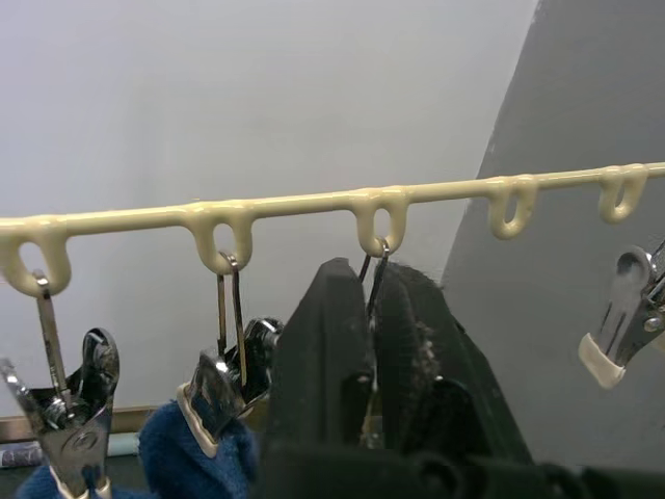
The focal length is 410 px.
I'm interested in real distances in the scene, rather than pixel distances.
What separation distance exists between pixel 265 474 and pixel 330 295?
0.036 m

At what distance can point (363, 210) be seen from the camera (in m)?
0.124

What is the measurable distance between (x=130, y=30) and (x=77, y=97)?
0.360ft

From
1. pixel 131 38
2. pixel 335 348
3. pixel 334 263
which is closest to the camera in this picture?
pixel 335 348

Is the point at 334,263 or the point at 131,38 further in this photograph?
the point at 131,38

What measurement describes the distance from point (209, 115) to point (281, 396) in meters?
0.566

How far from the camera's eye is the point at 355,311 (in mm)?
76

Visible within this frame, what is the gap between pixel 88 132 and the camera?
539 mm

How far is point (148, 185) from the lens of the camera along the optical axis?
595 mm

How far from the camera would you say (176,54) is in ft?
1.669

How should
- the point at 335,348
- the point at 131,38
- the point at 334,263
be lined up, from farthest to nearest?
the point at 131,38 → the point at 334,263 → the point at 335,348

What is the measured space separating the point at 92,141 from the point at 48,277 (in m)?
0.515

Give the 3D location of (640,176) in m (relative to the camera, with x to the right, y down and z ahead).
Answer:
(0.123, -0.029, 0.161)

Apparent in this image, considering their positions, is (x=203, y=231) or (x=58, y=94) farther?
(x=58, y=94)

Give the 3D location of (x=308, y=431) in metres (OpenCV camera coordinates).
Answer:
(-0.003, 0.025, 0.057)

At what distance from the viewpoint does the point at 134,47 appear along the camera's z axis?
1.621 ft

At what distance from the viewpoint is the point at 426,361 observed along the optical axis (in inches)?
2.60

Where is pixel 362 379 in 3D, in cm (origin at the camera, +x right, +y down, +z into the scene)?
(0.5, 2.1, 6.4)

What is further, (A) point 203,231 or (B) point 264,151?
(B) point 264,151

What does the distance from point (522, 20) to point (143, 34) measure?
1.783 feet

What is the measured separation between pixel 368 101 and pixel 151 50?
11.73 inches

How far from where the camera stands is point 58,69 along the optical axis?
1.600 feet

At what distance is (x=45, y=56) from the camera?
47.6 cm
